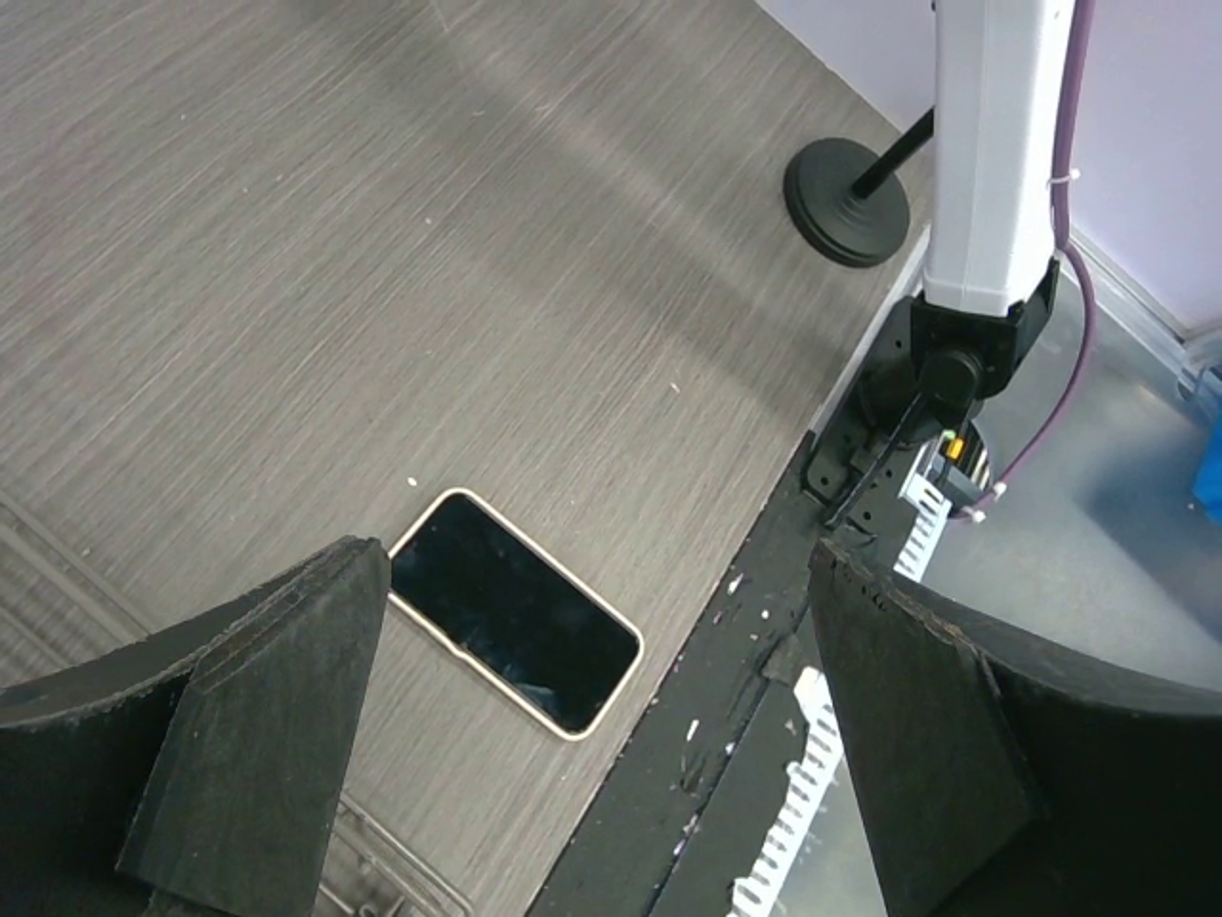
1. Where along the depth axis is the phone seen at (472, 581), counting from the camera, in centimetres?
I'd say 42 cm.
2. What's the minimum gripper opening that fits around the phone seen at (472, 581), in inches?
Looks like 3 in.
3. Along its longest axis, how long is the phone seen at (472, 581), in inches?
Around 6 in, longest side.
